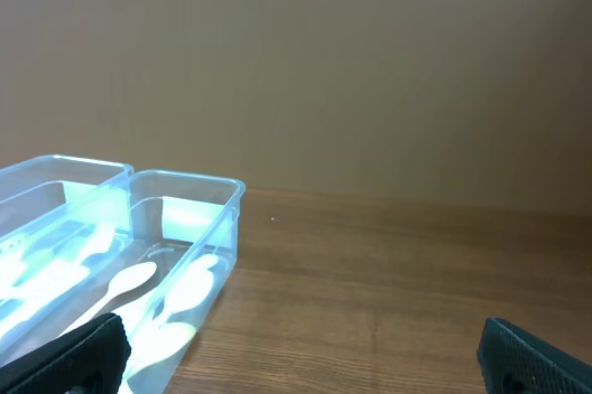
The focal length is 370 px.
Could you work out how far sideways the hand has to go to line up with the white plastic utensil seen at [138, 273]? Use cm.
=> left: 18.2 centimetres
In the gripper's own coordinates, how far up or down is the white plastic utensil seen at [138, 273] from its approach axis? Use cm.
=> down: 16.7 centimetres
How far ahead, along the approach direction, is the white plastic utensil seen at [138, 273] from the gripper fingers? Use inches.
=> 10.0 inches
